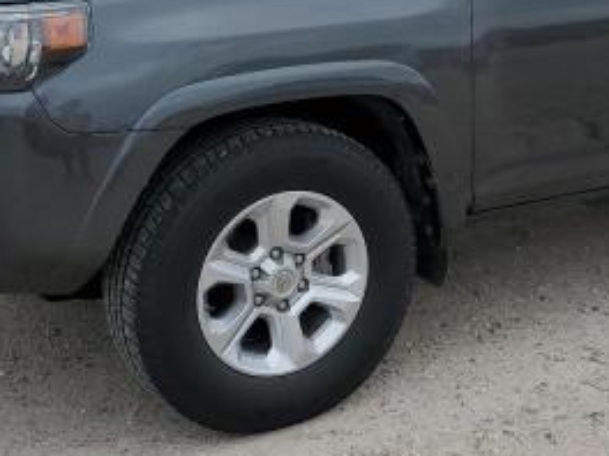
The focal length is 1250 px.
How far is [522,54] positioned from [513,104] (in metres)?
0.16

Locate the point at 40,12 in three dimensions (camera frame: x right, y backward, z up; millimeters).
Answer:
(-637, -3067, 523)

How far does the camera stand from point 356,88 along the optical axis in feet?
11.2

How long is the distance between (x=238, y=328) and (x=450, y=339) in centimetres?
105

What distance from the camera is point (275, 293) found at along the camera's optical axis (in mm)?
3465

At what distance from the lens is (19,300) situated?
4.56m

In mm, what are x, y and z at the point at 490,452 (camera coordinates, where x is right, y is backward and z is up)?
(509, -3455, -612)

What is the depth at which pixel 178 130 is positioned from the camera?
3.18 metres

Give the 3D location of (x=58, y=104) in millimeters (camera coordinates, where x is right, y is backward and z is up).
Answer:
(-589, -3068, 299)

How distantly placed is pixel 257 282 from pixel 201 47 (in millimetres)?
665

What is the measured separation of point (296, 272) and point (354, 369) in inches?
14.8

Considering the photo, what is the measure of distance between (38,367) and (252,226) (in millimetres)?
1026

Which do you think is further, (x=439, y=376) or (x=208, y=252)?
(x=439, y=376)

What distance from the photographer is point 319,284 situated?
355cm

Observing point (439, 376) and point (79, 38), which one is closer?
point (79, 38)

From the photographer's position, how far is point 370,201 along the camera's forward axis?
3.50 meters

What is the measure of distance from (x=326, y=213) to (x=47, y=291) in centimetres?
76

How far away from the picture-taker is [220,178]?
10.7 ft

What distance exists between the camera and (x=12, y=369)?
4.06 m

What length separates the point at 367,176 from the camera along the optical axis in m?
3.47

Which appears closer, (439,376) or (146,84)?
(146,84)
